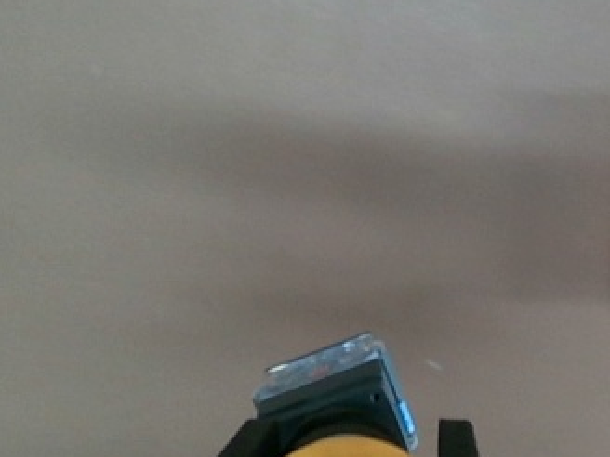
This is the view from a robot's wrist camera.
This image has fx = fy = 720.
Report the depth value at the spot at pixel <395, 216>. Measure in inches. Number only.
14.5
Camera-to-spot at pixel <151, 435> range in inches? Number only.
16.0
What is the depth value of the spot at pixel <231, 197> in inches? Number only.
14.7
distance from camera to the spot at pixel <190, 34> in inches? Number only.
14.1
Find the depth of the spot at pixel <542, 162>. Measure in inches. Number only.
14.0
